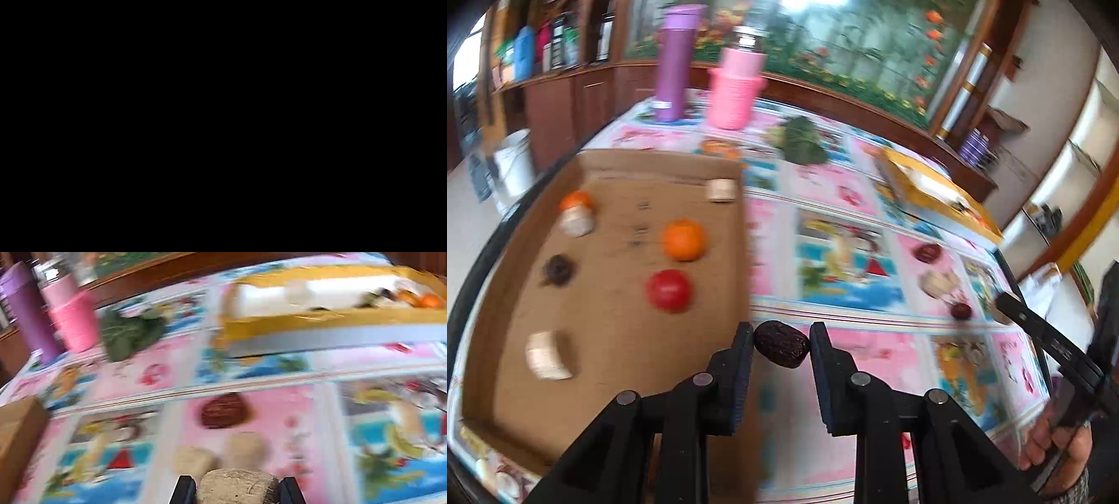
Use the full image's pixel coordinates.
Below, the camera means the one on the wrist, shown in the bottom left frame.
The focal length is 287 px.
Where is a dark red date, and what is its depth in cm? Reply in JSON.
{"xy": [223, 410], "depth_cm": 24.5}
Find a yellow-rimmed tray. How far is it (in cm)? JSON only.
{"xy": [341, 318], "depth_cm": 26.3}
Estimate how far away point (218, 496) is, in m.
0.108
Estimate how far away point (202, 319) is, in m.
0.434
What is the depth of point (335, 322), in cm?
26.7
